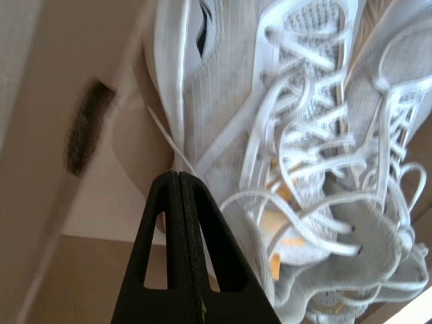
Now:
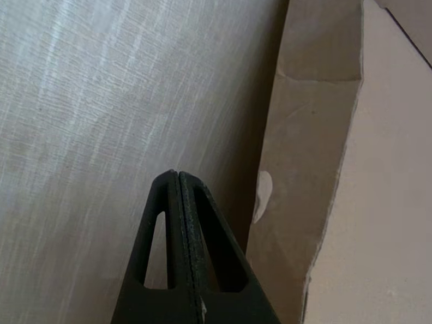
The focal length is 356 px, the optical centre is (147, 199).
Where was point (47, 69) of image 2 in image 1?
out of view
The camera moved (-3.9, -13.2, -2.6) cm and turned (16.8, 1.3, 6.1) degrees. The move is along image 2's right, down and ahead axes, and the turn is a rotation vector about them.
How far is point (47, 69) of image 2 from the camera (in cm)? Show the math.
In image 1: out of view, so can't triangulate
Depth by eye ≈ 15.0 cm
